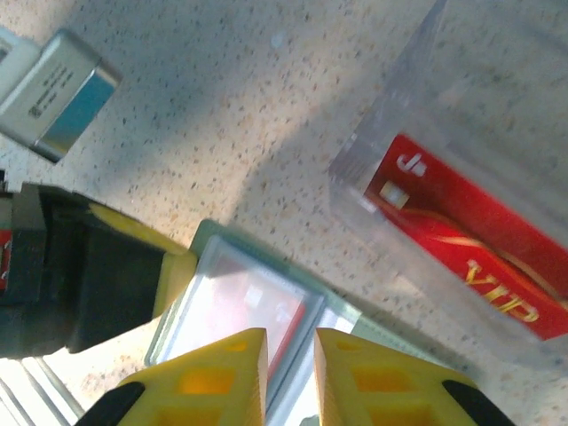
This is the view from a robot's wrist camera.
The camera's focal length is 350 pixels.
Operator: What forward advance puts the fingertips level with the red credit card at column 257, row 311?
Robot: 7.1 centimetres
Operator: Is the red credit card at column 257, row 311 located at the right of the gripper, in this picture?
Robot: No
